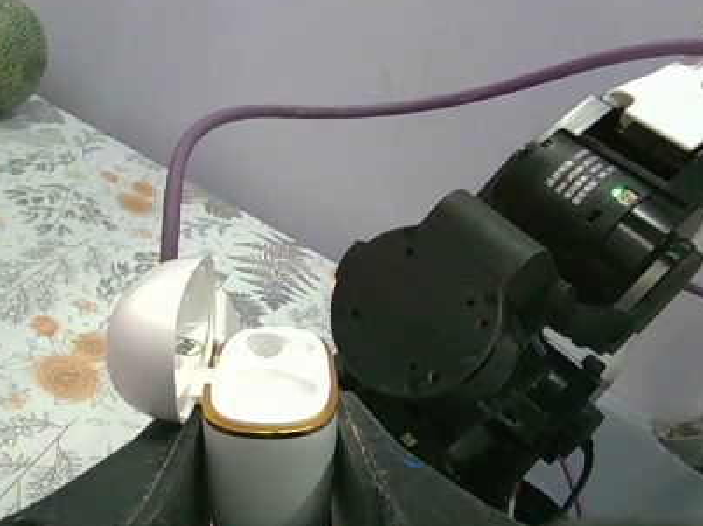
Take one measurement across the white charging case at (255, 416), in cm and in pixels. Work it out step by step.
True size ~ 4.9 cm
Edge pixels: (151, 269), (326, 516)
Size in the image = sqrt((326 - 151)**2 + (516 - 269)**2) = 303 px
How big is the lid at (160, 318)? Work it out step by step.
True size ~ 2.5 cm
Edge pixels: (160, 264), (160, 418)
Size in the image = 418 - 264 = 154 px
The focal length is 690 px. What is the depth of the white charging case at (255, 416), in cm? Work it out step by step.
Depth = focal length * true size / size in the image = 690 * 4.9 / 303 = 11.2 cm
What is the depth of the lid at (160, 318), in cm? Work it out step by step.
Depth = focal length * true size / size in the image = 690 * 2.5 / 154 = 11.2 cm
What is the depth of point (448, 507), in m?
0.083
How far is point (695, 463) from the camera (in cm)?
73.3
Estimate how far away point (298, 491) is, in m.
0.108
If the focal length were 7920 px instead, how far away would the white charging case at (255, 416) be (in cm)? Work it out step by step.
Depth = focal length * true size / size in the image = 7920 * 4.9 / 303 = 128.1 cm
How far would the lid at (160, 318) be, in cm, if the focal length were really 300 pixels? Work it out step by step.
Depth = focal length * true size / size in the image = 300 * 2.5 / 154 = 4.9 cm
